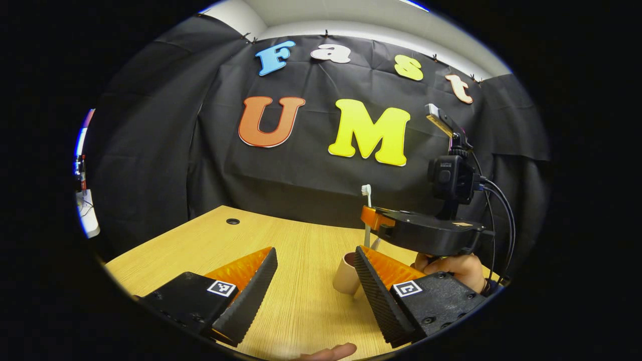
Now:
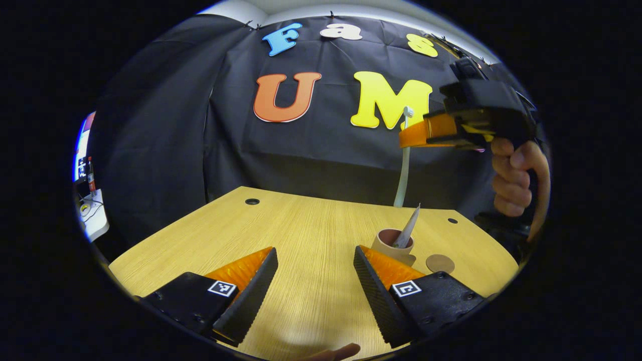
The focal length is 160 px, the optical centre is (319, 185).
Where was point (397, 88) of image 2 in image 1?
[376, 117]
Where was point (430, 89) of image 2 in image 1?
[408, 117]
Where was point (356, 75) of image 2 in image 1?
[338, 103]
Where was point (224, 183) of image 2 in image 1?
[207, 201]
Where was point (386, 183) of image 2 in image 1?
[357, 211]
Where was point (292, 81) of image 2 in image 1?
[277, 106]
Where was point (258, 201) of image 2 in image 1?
[238, 221]
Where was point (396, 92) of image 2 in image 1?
[374, 121]
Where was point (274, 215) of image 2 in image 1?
[254, 234]
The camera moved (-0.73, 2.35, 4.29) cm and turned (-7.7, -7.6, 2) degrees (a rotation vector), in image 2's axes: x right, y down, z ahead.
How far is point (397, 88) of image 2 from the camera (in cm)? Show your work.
Match in image 1: (376, 117)
Lens distortion: too large to triangulate
Estimated depth: about 48.0 cm
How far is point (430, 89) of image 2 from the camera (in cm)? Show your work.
Match in image 1: (408, 117)
Lens distortion: too large to triangulate
Estimated depth: about 44.4 cm
